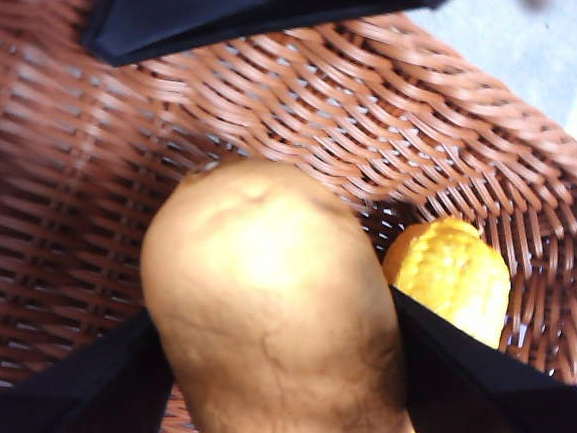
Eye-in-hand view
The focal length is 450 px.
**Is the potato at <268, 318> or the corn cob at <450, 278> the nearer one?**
The potato

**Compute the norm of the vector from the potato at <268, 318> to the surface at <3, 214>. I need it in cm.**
Approximately 12.0 cm

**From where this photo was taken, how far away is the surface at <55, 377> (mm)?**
Approximately 83 mm

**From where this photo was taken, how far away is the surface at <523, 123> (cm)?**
Approximately 19.5 cm

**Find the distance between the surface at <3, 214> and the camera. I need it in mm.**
Approximately 158 mm

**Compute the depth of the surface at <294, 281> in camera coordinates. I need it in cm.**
Approximately 9.1 cm

